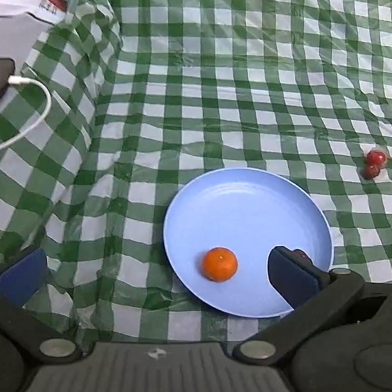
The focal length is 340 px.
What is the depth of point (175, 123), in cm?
52.5
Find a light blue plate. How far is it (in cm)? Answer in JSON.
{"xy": [243, 200], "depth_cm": 42.1}
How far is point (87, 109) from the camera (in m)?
0.468
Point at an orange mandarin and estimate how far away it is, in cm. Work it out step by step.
Location: (219, 263)
Opposite edges: (200, 265), (238, 265)
Apparent size = 238 − 200 = 38 px
Physical size ≈ 4.0 cm
Depth = focal length × physical size / apparent size = 340 × 4.0 / 38 = 35.8 cm
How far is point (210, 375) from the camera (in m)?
0.052
